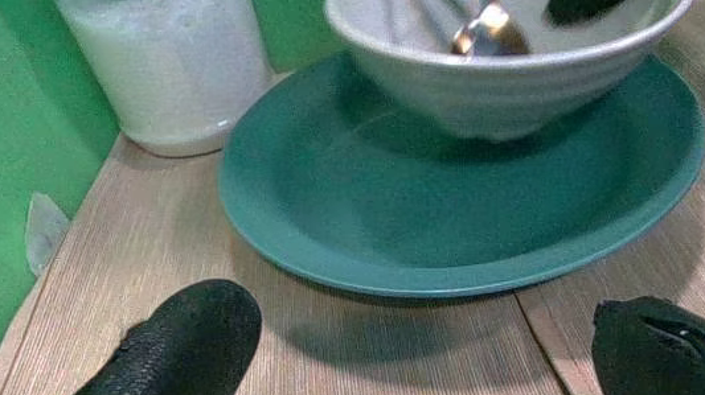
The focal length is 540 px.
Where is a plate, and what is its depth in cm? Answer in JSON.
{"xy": [386, 205], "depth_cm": 26.9}
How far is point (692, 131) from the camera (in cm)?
22.2
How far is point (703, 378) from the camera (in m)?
0.068
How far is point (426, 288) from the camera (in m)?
0.189
